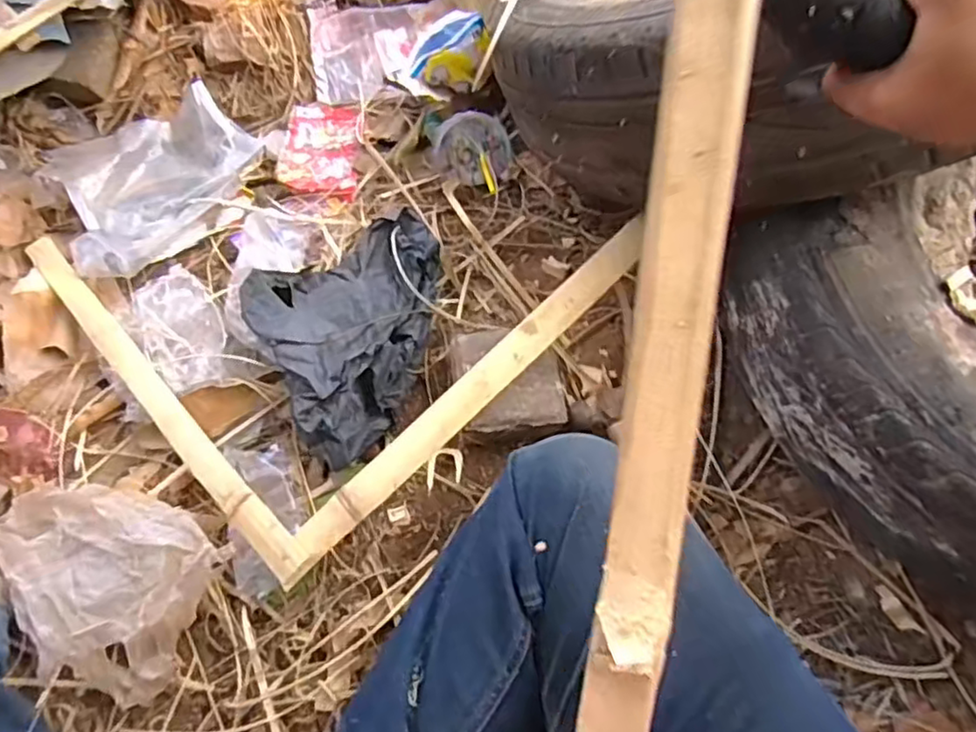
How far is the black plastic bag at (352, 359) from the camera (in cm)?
67.7
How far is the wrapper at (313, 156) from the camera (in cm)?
86.5
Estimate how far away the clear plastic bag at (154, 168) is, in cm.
83.9
